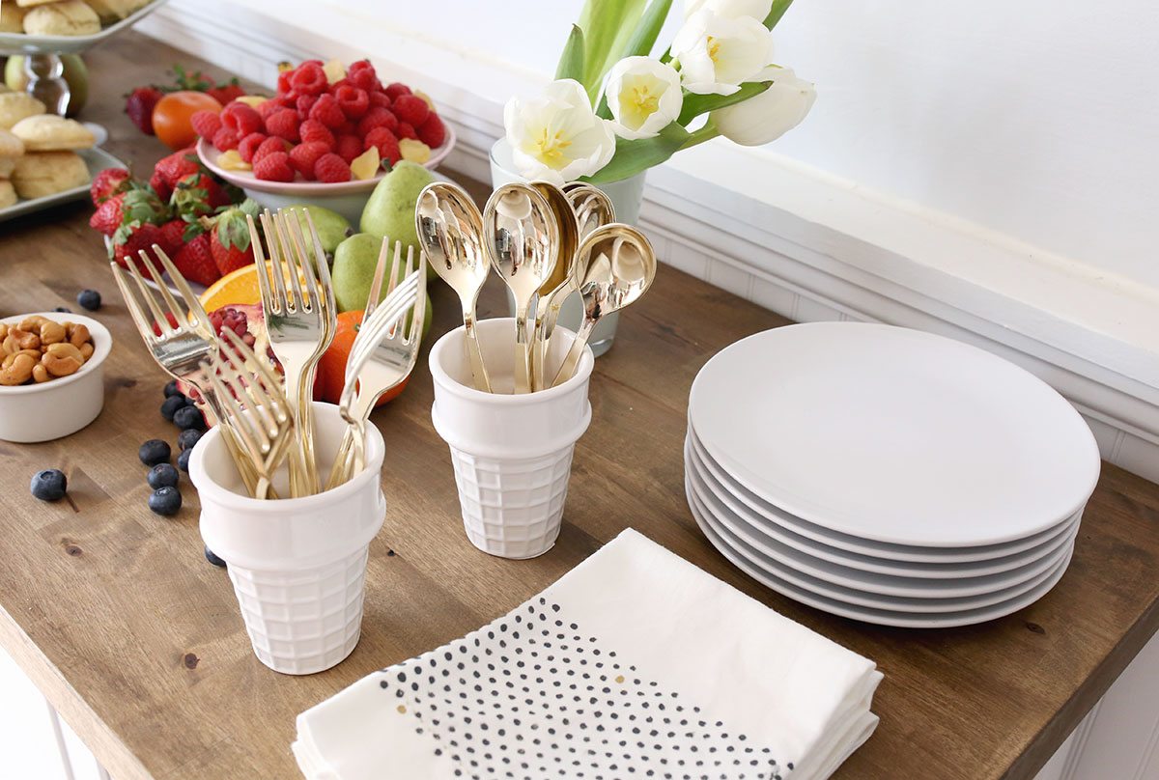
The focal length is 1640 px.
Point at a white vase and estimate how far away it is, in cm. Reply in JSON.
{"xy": [624, 212], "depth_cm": 91.8}
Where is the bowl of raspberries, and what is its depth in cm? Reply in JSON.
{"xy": [321, 136], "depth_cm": 103.6}
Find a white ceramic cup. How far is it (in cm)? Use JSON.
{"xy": [294, 548], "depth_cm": 68.6}
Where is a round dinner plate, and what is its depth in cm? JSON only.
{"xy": [893, 433], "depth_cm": 82.1}
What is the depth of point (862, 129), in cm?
99.9
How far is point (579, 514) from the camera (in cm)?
83.8
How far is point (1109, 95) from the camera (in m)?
0.88
